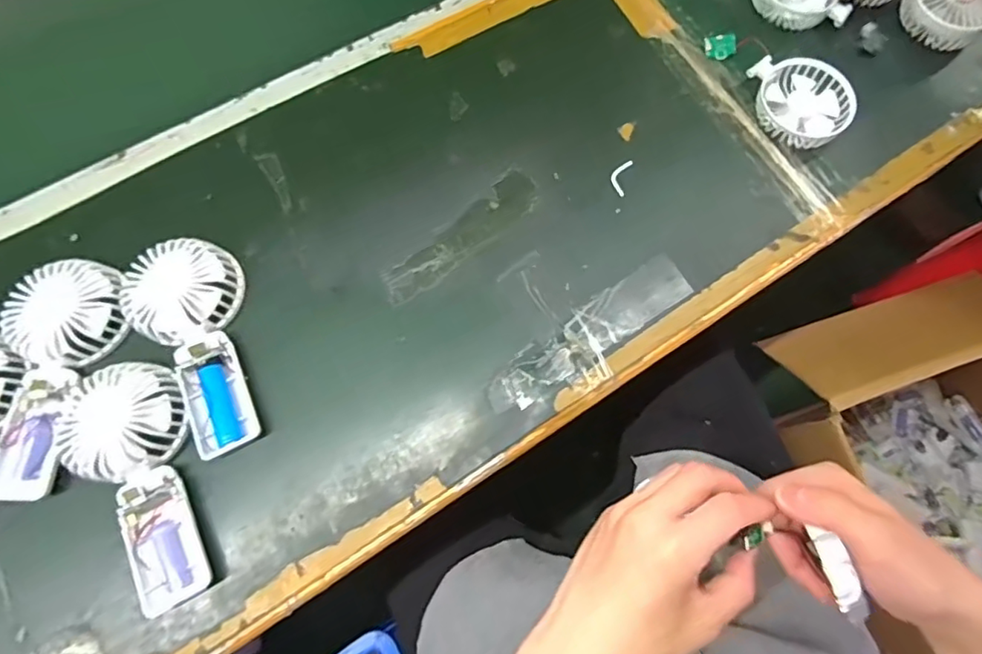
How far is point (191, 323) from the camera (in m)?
0.456
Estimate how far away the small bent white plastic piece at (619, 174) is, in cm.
55.2
